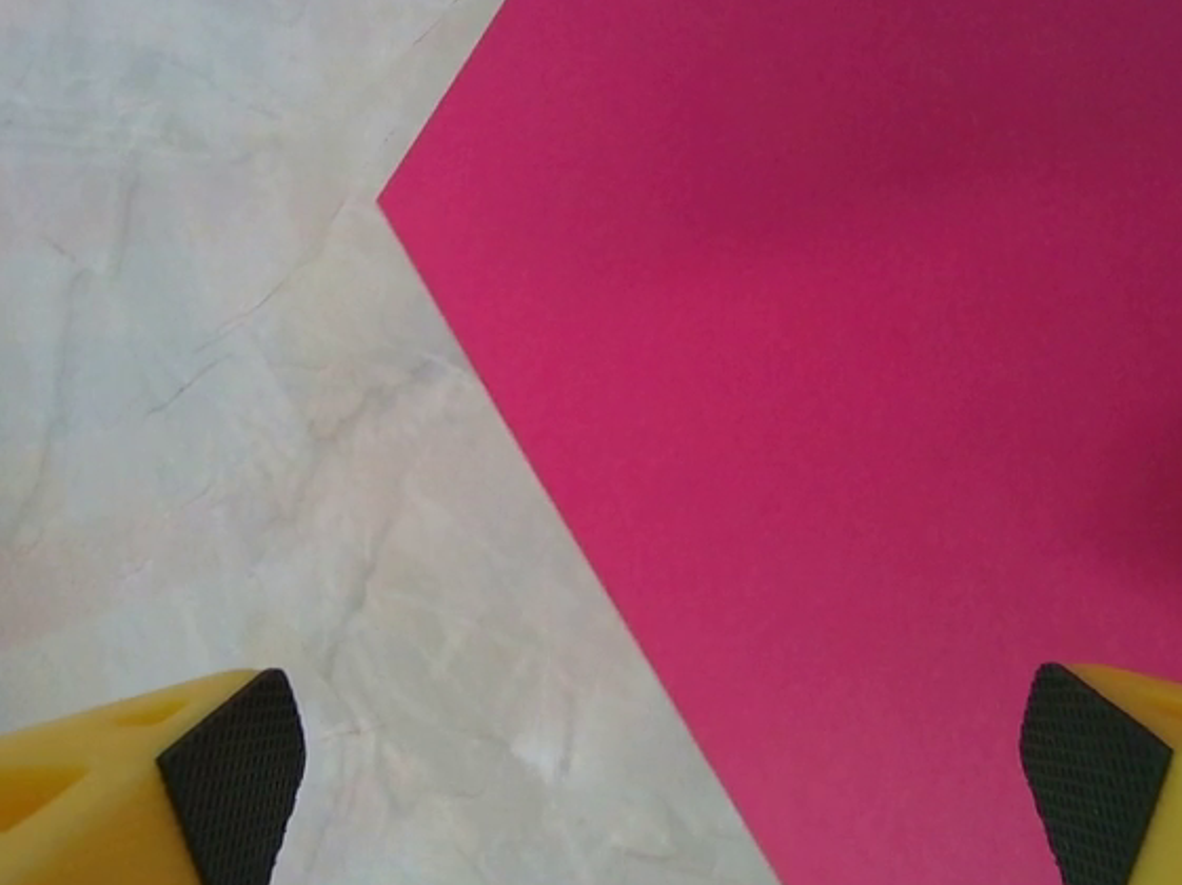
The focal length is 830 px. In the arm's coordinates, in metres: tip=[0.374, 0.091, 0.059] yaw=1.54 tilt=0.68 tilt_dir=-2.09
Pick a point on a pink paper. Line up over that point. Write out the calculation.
Pink paper: pixel (864, 237)
Going straight down, the gripper lands at: (837, 574)
Error right in the image: about 0.004 m
Error up in the image: about 0.052 m
Image right, in the arm's axes = (cos(yaw), sin(yaw)) = (cos(1.54), sin(1.54)) = (0.031, 1.000)
Image up, in the arm's axes = (-sin(yaw), cos(yaw)) = (-1.000, 0.031)
Move = error right * image right + error up * image up = 0.004 * (0.031, 1.000) + 0.052 * (-1.000, 0.031) = (-0.052, 0.006) m
New position = tip + move = (0.374, 0.091) + (-0.052, 0.006) = (0.322, 0.097) m
Distance to move = sqrt((-0.052)^2 + 0.006^2) = 0.052 m
Lined up already (within 0.02 m)? 0.052 >= 0.02, so no
